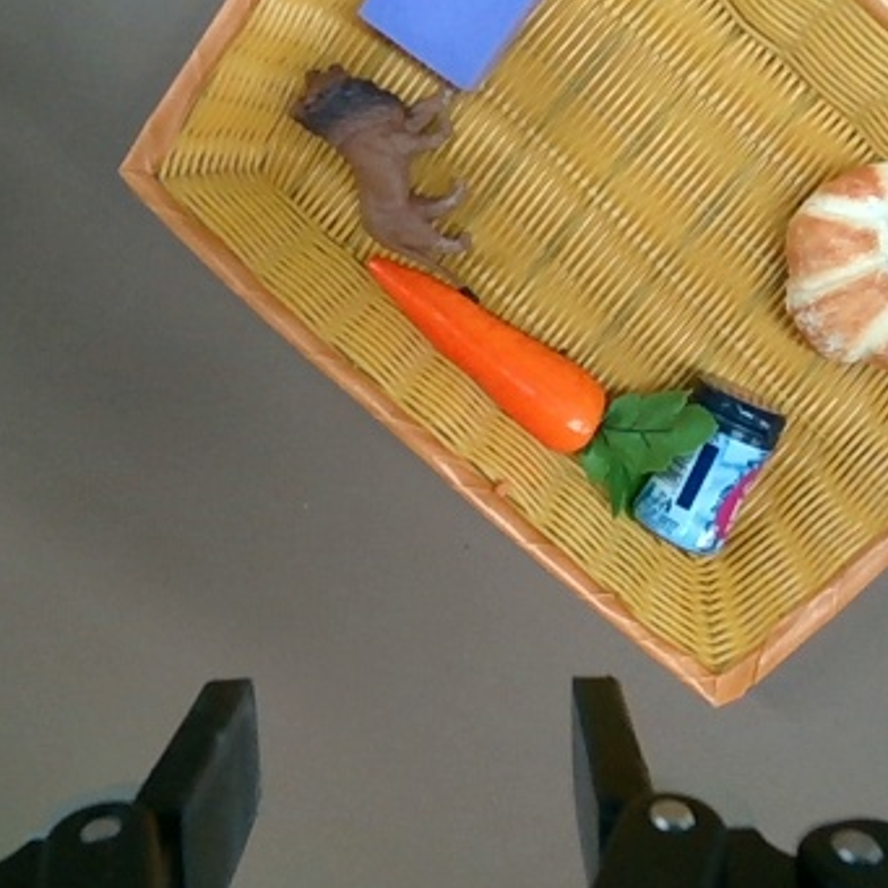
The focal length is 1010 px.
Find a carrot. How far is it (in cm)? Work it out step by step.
Pixel: (529, 378)
Edges: (376, 257), (594, 431)
Size in pixels = √((594 − 376)² + (431 − 257)²) = 279 px
Actual size ≈ 14.0 cm
Distance from the camera = focal length × actual size ÷ size in pixels = 1010 × 14.0 ÷ 279 = 50.7 cm
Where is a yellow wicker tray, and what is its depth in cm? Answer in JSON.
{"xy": [709, 63], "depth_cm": 48.6}
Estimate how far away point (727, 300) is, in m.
0.51
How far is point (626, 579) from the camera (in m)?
0.50
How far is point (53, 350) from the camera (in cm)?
55.9
